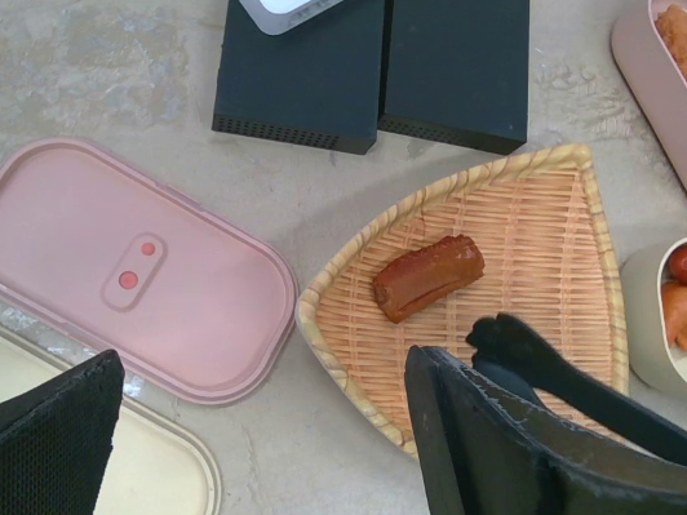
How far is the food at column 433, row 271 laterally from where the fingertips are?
Laterally, the food at column 433, row 271 lies away from the gripper tips by 84 mm right.
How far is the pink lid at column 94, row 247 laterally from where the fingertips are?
Laterally, the pink lid at column 94, row 247 lies away from the gripper tips by 110 mm left.
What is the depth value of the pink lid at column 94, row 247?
The pink lid at column 94, row 247 appears at a camera distance of 314 mm.
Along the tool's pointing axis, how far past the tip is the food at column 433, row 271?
Looking down the gripper's axis, the fingertips are behind the food at column 433, row 271 by 130 mm.
